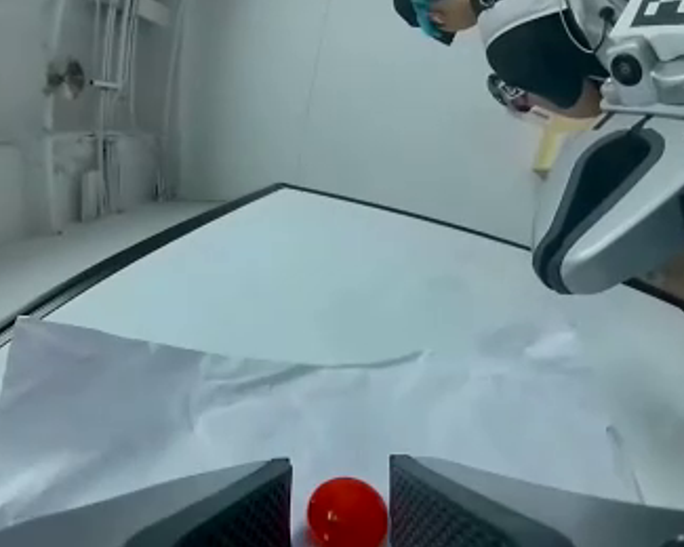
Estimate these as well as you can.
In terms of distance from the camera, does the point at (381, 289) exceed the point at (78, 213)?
No
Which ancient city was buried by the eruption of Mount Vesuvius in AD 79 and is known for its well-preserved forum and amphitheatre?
Pompeii
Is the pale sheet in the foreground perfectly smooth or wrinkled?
Slightly wrinkled
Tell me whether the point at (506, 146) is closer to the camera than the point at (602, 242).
No
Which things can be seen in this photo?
The photo shows gripper fingers, a round red object, a pale wrinkled sheet, a white table with a dark edge, and part of a white and black robot.
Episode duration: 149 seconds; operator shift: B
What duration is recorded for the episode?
The recorded episode duration is 149 seconds.
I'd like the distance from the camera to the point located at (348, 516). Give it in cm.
9.2 centimeters
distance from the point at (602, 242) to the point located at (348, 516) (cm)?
14.2 centimeters
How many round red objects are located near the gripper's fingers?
There is one round red object near the gripper's fingers.
